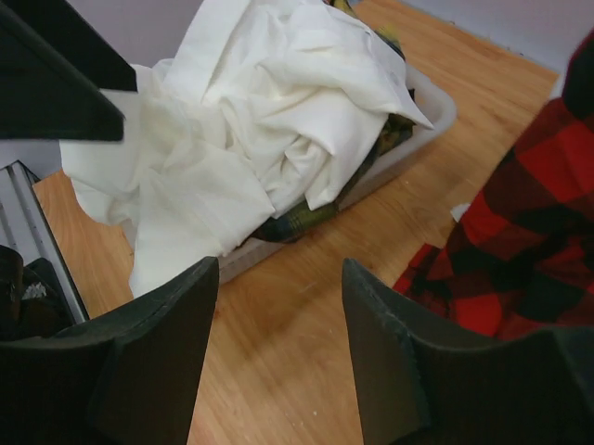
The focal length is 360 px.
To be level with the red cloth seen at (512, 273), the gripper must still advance eighty-one millimetres.
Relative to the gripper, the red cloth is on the right.
